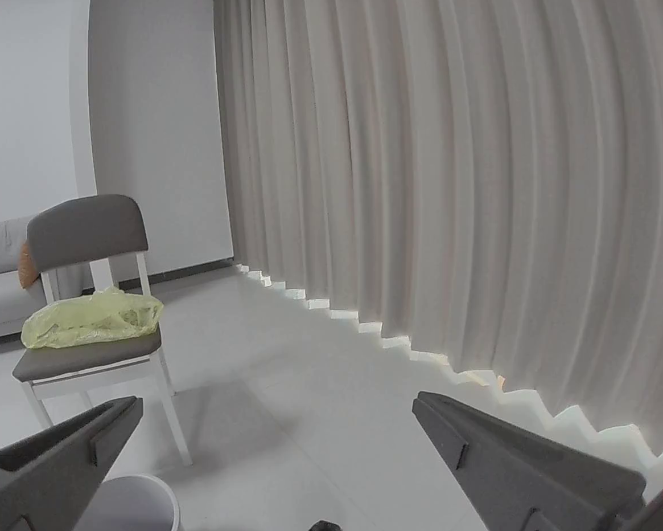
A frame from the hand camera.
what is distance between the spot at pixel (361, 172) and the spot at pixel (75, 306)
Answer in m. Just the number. 1.21
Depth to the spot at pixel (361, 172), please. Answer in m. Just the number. 1.33
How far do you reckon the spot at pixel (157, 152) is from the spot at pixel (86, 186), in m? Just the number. 0.94
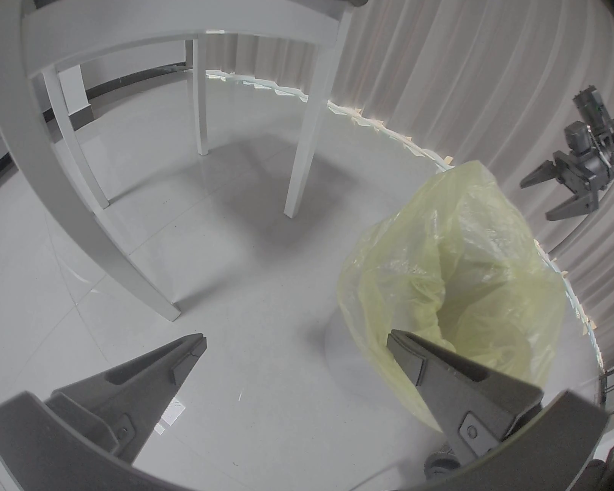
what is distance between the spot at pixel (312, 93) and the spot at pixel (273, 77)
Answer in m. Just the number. 1.35
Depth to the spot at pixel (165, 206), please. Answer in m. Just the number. 0.40
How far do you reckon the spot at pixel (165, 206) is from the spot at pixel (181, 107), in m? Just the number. 0.74
